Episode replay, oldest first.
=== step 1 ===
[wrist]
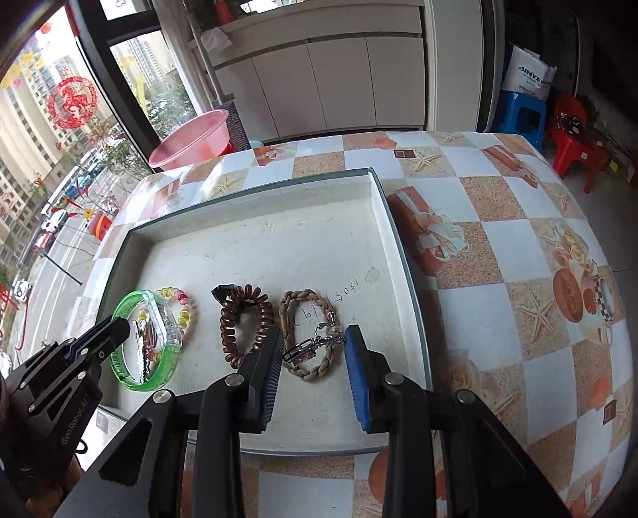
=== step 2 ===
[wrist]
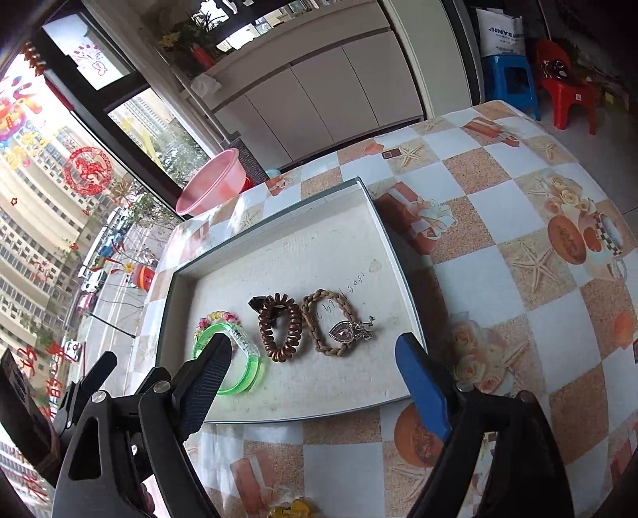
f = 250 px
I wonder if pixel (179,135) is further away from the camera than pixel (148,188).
Yes.

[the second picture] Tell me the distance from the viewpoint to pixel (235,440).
18.6 cm.

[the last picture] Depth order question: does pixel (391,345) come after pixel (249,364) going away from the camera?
No.

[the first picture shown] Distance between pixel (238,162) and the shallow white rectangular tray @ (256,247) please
18.5 cm.

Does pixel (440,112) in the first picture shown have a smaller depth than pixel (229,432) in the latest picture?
No.

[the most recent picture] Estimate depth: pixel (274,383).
19.9 cm.

